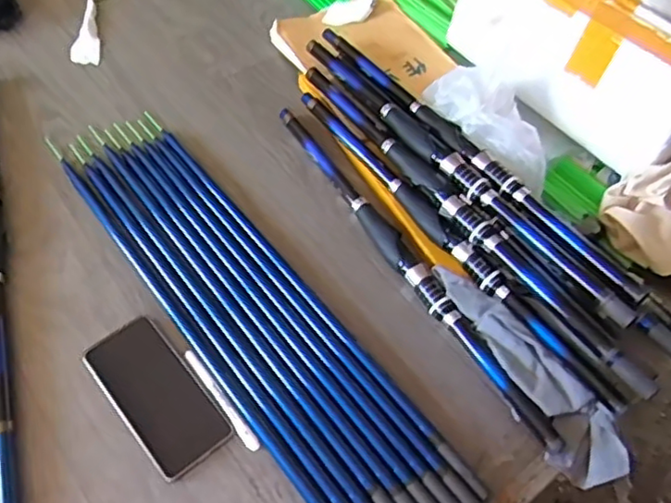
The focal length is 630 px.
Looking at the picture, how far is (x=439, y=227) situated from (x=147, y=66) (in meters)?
0.489

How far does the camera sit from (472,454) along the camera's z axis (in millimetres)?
596

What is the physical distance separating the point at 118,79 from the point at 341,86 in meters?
0.311

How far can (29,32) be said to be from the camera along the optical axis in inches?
35.45

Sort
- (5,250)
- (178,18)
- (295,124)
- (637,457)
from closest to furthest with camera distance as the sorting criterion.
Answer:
(5,250) → (295,124) → (178,18) → (637,457)

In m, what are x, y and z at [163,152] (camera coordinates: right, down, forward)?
(-0.216, -0.125, 0.781)

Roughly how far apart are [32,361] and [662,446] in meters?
1.412

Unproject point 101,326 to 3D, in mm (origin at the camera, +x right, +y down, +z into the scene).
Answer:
(-243, 78, 647)

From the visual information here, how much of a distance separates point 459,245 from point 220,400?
29.9 cm

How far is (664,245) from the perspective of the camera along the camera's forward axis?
0.698 metres

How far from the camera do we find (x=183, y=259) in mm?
692

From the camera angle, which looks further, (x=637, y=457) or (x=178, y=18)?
(x=637, y=457)

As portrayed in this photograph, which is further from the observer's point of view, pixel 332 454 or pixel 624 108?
pixel 624 108

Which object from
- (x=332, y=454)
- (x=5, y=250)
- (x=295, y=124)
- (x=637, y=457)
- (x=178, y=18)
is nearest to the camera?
(x=332, y=454)

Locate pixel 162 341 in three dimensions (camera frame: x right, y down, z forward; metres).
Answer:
(-0.176, 0.092, 0.632)

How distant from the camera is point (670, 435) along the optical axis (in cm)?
148.3

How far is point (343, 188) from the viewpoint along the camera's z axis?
30.05 inches

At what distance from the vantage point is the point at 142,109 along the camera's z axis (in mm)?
837

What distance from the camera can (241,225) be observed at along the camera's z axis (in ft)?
2.369

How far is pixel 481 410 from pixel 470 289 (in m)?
0.126

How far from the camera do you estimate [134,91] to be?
2.788ft

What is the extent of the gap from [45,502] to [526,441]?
44.3 cm

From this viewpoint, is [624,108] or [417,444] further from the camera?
[624,108]
